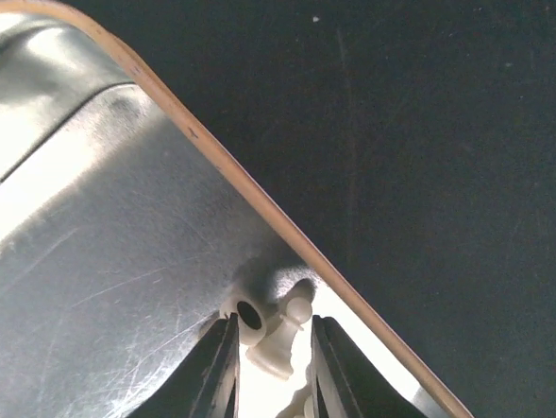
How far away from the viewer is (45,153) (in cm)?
11.1

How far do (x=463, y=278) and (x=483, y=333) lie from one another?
0.066 ft

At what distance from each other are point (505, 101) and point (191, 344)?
5.08 inches

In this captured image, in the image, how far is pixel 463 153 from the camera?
122 millimetres

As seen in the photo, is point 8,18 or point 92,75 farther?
point 92,75

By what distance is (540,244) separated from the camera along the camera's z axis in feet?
0.41

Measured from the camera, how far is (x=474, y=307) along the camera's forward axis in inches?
4.90

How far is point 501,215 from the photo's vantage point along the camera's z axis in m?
0.12

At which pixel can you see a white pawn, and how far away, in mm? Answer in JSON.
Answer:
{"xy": [283, 336], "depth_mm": 109}

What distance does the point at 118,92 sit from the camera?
0.11m

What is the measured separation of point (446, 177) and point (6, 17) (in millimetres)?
120

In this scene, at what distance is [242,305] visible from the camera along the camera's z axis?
11.5 centimetres

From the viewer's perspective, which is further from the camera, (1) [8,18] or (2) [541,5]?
(2) [541,5]

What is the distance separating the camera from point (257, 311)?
116 millimetres

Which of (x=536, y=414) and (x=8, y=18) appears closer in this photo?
(x=8, y=18)

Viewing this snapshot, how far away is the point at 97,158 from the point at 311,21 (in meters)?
0.08

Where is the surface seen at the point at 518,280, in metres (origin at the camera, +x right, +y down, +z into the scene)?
(0.080, 0.024, 0.125)

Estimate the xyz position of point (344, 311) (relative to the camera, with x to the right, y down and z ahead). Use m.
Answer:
(0.021, 0.033, 0.119)
